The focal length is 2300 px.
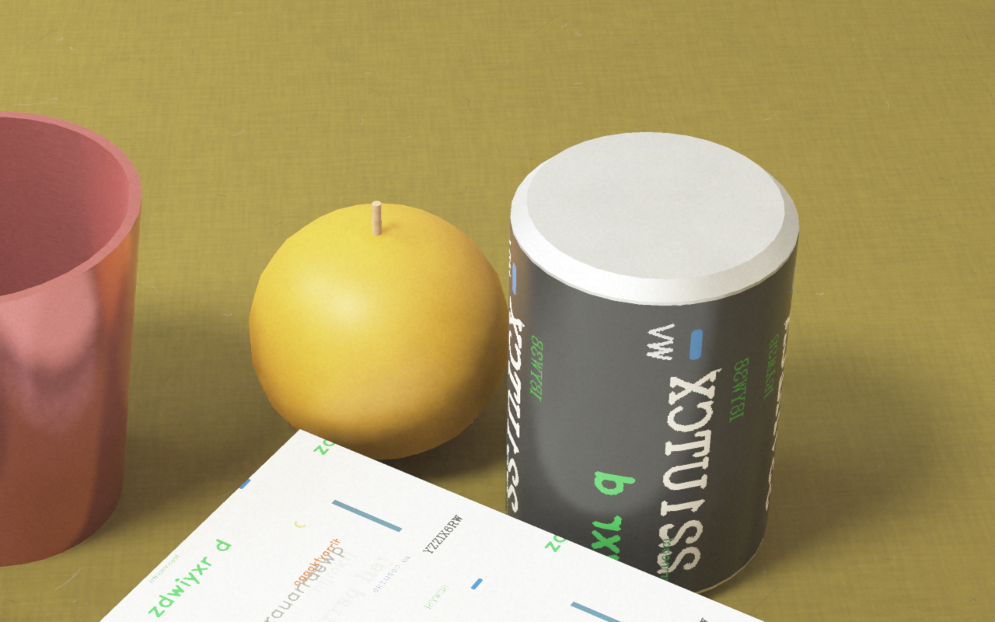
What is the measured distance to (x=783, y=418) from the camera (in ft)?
2.267

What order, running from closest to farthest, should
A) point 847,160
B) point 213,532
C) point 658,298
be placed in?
point 658,298
point 213,532
point 847,160

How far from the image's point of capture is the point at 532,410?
1.976ft

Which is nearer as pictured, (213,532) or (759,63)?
(213,532)

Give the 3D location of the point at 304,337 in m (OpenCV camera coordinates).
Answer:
(-0.053, 0.007, 0.634)

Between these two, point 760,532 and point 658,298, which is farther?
point 760,532

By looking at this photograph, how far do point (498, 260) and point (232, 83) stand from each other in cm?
14.5

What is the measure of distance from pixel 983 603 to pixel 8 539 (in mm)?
267

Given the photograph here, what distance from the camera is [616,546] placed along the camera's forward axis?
0.611m

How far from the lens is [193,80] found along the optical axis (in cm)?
84.0

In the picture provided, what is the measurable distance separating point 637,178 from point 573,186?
0.017 meters

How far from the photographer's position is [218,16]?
87.7 cm

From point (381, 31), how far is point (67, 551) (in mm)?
296

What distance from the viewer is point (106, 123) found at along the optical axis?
2.679 ft

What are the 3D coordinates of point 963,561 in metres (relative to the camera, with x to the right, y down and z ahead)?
(0.130, 0.070, 0.642)

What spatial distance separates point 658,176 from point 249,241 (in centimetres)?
20.5

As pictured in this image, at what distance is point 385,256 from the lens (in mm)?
638

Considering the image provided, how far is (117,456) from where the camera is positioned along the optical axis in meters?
0.643

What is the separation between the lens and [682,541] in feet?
2.003

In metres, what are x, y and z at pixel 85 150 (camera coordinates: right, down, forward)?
(-0.113, -0.044, 0.630)

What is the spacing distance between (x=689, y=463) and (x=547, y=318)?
5.5 centimetres

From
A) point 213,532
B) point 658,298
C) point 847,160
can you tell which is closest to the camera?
point 658,298
